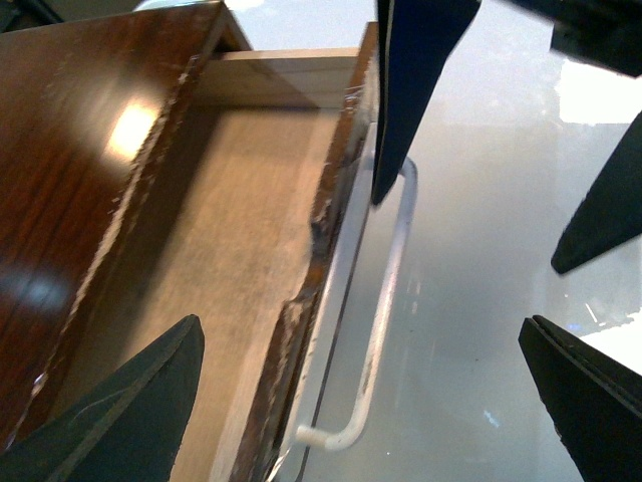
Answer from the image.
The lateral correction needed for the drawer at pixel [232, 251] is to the left.
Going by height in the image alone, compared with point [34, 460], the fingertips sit higher.
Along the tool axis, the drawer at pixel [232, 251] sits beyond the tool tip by 0.15 m.
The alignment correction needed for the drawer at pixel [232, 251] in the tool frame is 0.07 m to the left and 0.07 m down.
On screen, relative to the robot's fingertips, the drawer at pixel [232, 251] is higher.
